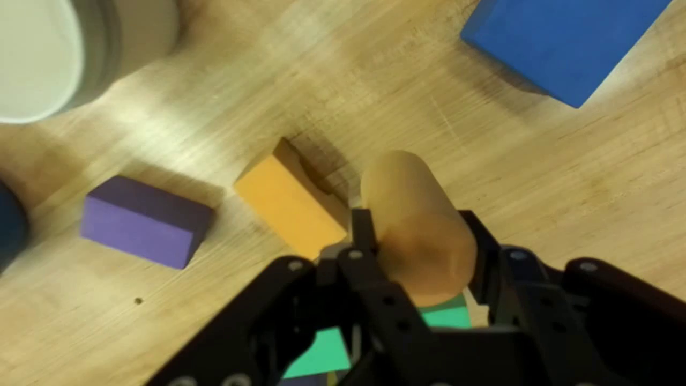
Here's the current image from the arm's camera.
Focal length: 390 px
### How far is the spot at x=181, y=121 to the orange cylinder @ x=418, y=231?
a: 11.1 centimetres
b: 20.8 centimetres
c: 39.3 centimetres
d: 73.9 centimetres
b

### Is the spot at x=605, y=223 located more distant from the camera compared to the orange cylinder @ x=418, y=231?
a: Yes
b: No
a

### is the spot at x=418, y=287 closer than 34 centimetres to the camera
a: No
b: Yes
b

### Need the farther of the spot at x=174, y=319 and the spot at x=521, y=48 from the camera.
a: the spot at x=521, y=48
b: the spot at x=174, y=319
b

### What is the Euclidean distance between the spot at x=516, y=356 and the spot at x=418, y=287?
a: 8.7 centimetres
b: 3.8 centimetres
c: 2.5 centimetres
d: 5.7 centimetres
d

